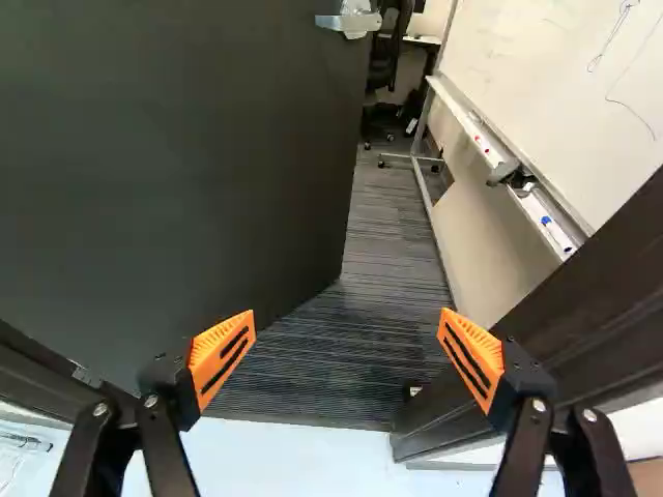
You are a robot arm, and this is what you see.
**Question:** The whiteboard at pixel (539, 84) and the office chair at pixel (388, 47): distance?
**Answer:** 1652mm

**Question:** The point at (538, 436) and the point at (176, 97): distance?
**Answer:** 648mm

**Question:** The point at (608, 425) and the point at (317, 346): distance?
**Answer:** 1046mm

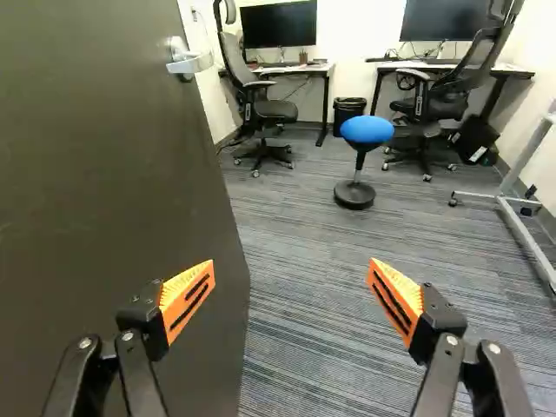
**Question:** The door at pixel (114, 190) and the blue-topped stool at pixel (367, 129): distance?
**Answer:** 1287mm

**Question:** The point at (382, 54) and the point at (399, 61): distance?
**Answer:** 229mm

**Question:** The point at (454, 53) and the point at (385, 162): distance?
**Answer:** 1256mm

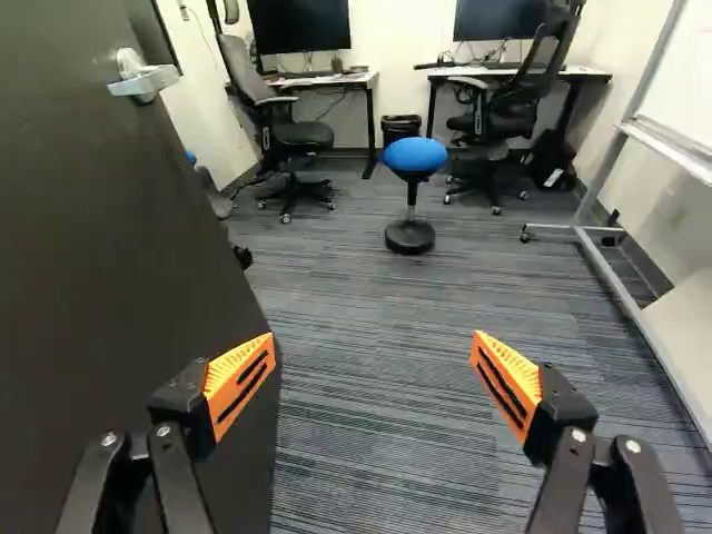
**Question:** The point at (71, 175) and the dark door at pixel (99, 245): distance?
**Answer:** 85mm

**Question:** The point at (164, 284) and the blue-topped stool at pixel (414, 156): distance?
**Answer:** 1167mm

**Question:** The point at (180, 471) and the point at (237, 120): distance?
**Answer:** 2923mm

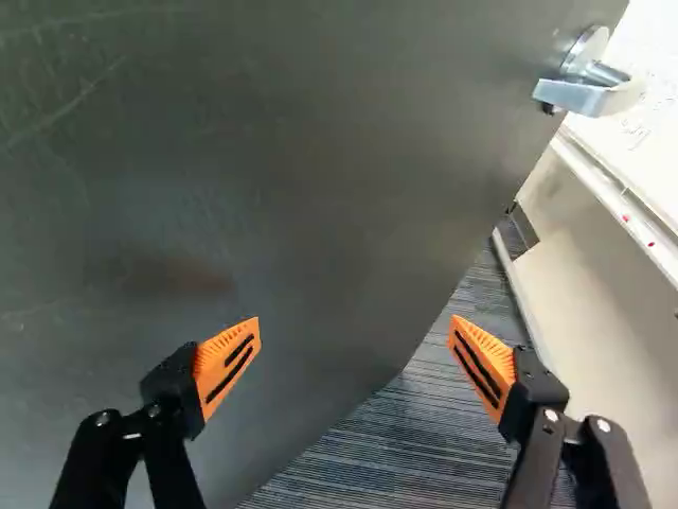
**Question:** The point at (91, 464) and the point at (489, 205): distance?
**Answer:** 472mm

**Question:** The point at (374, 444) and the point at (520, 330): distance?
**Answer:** 874mm

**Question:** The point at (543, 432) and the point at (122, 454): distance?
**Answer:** 168mm

